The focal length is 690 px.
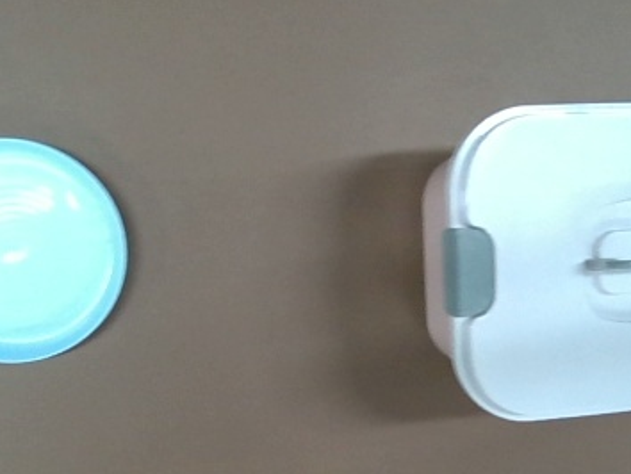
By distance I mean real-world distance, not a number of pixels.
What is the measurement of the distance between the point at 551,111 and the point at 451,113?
15.7 cm

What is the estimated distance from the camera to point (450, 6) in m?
0.661

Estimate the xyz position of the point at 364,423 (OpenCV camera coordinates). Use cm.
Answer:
(4.7, 18.0, 65.1)

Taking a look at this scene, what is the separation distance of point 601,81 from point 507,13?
117 millimetres

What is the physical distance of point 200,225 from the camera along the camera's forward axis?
2.041ft

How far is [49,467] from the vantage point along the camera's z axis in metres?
0.601

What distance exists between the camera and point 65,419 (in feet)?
1.978

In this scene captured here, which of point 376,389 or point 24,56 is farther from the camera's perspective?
point 376,389

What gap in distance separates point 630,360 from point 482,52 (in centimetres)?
31.6

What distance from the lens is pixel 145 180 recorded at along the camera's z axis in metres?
0.614

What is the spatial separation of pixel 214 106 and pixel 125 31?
9.5 cm

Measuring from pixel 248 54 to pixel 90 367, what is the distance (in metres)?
0.310

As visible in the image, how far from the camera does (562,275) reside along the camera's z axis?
20.36 inches

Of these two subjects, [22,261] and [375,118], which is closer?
[22,261]

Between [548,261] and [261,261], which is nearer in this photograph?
[548,261]

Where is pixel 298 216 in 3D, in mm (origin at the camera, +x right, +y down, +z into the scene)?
(-15, -18, 638)

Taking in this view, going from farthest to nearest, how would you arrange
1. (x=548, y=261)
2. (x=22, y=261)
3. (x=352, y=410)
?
(x=352, y=410) → (x=22, y=261) → (x=548, y=261)

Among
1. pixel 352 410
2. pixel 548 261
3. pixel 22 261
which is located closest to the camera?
pixel 548 261

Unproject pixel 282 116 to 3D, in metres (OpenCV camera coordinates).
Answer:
(-0.029, -0.106, 0.634)

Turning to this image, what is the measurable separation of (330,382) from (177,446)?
153mm

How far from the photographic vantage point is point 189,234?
2.037ft

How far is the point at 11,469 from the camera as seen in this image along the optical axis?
0.595 meters

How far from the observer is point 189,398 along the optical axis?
622 millimetres
